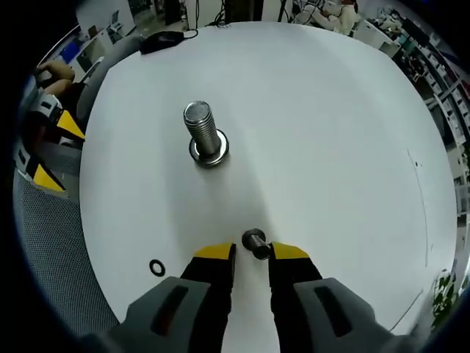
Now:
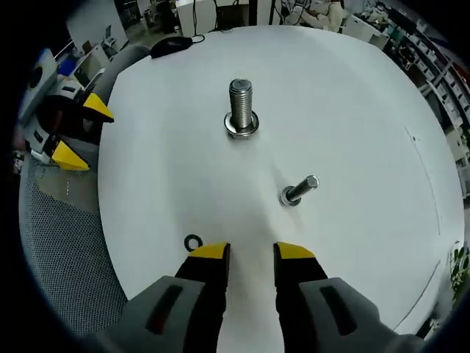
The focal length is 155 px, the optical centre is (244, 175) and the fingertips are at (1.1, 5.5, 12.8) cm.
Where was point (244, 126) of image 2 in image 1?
[211, 154]
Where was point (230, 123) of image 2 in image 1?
[196, 149]
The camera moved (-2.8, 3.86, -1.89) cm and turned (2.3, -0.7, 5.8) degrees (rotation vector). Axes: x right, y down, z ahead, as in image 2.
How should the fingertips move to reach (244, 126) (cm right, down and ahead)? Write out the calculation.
Match in image 1: (211, 154)
Lens distortion: small
With the camera's turn undone = (211, 154) rotated by (-2.3, 0.7, -5.8) degrees = (211, 164)
Parallax in y = 164 - 126 = 38 px
Pixels from centre = 164 - 175 = -11 px
Depth = (focal length × move down - pixels from centre × move ahead) / parallax = (155 × 3.86 - (-11) × (-1.89)) / 38 = (598.3 - 20.79) / 38 = 577.51 / 38 = 15.2 cm
Right of the camera = (x - centre x) × depth / focal length = (244 - 244) × 15.2 / 155 = 0.0 cm
Down from the camera = (y - centre y) × depth / focal length = (126 - 175) × 15.2 / 155 = -4.8 cm
From the fingertips = (right, down, depth) - fingertips = (0.0, -4.8, 15.2) - (1.1, 5.5, 12.8) = (-1.1, -10.3, 2.4) cm
Between the fingers? no
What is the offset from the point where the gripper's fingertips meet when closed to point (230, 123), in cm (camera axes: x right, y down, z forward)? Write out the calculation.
Match in image 1: (196, 149)
Lens distortion: small
With the camera's turn undone = (196, 149) rotated by (-2.3, 0.7, -5.8) degrees = (196, 160)
Parallax in y = 160 - 123 = 37 px
Pixels from centre = 160 - 175 = -15 px
Depth = (focal length × move down - pixels from centre × move ahead) / parallax = (155 × 3.86 - (-15) × (-1.89)) / 37 = (598.3 - 28.35) / 37 = 569.95 / 37 = 15.4 cm
Right of the camera ≈ -1.5 cm
Down from the camera ≈ -5.3 cm
From the fingertips = (right, down, depth) - fingertips = (-1.5, -5.3, 15.4) - (1.1, 5.5, 12.8) = (-2.6, -10.8, 2.6) cm
Between the fingers? no
